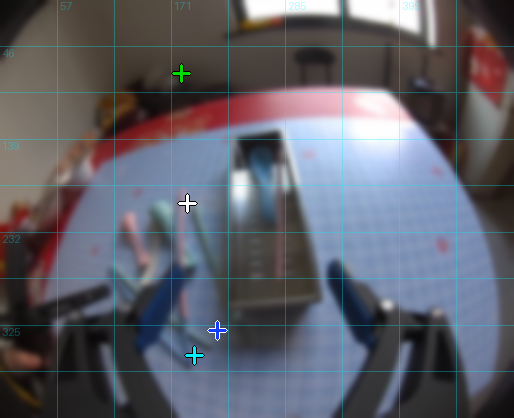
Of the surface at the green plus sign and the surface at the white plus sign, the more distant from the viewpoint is the surface at the green plus sign.
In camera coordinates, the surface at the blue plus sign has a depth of 0.198m.
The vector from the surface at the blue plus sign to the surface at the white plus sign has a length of 0.206m.
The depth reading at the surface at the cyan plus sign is 0.182m.
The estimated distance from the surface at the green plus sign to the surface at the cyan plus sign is 1.449m.
